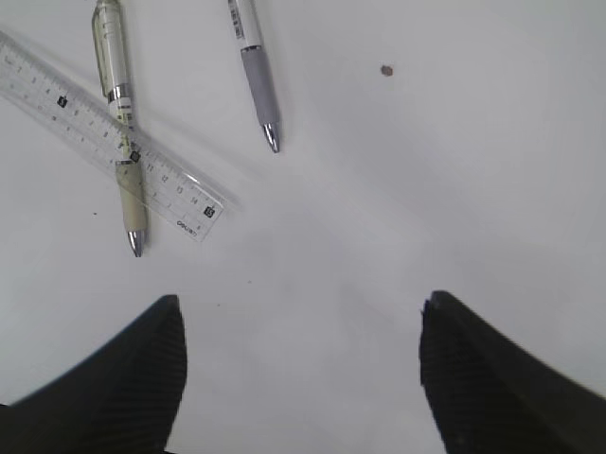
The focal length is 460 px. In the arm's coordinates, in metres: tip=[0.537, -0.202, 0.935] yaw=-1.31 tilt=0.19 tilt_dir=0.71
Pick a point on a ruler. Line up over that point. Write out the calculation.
Ruler: pixel (184, 198)
Going straight down, the gripper lands at: (317, 190)
Error right in the image ≈ -0.071 m
Error up in the image ≈ -0.002 m
Image right, in the arm's axes = (cos(yaw), sin(yaw)) = (cos(-1.31), sin(-1.31)) = (0.258, -0.966)
Image up, in the arm's axes = (-sin(yaw), cos(yaw)) = (0.966, 0.258)
Move = error right × image right + error up × image up = -0.071 × (0.258, -0.966) + (-0.002) × (0.966, 0.258) = (-0.020, 0.068) m
Goal = tip + move = (0.537, -0.202) + (-0.020, 0.068) = (0.517, -0.134) m
Distance to move = √((-0.020)² + 0.068²) = 0.071 m
Lined up before the move (within 0.02 m)? 0.071 ≥ 0.02, so no
